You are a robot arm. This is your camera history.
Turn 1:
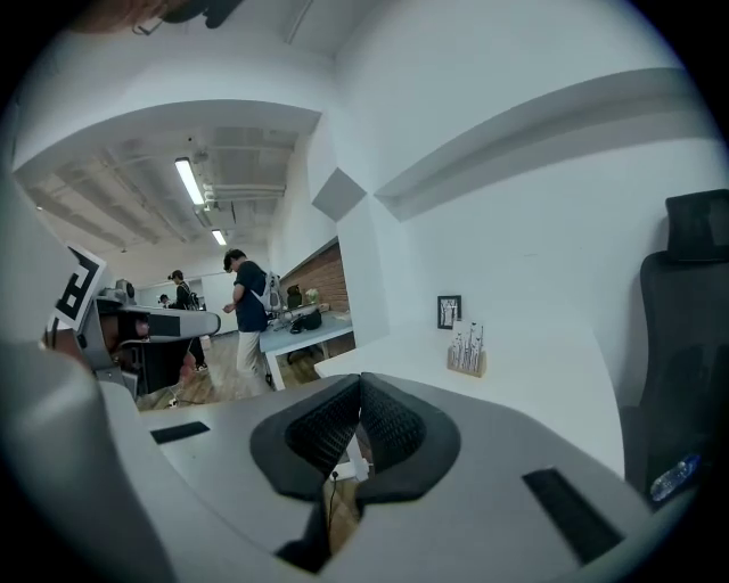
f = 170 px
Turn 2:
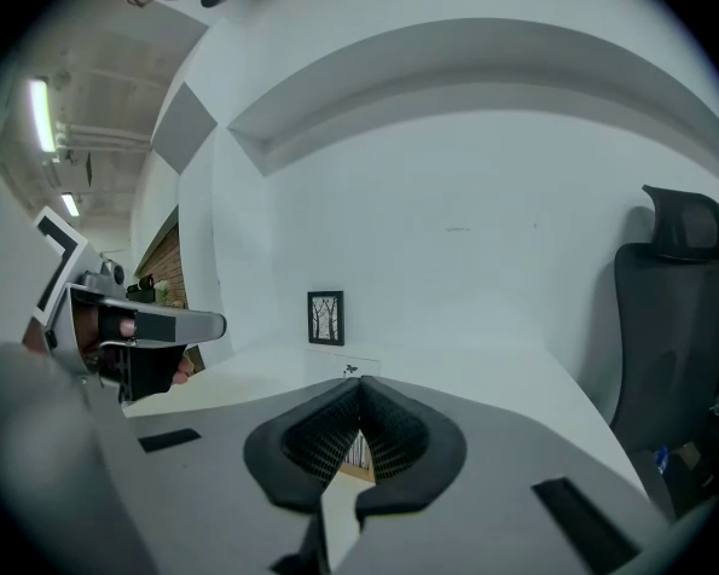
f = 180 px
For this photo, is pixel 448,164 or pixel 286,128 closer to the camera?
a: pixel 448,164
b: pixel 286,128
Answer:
a
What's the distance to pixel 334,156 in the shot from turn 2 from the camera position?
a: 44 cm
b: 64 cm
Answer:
a
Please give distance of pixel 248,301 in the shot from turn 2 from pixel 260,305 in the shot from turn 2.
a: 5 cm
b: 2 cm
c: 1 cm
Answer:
a
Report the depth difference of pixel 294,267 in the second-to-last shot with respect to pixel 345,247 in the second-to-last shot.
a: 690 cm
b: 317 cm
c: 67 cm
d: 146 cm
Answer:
d
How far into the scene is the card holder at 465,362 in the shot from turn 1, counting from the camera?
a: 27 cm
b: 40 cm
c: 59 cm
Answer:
b
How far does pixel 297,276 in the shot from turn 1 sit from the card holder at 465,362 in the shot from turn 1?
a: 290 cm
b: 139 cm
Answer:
a
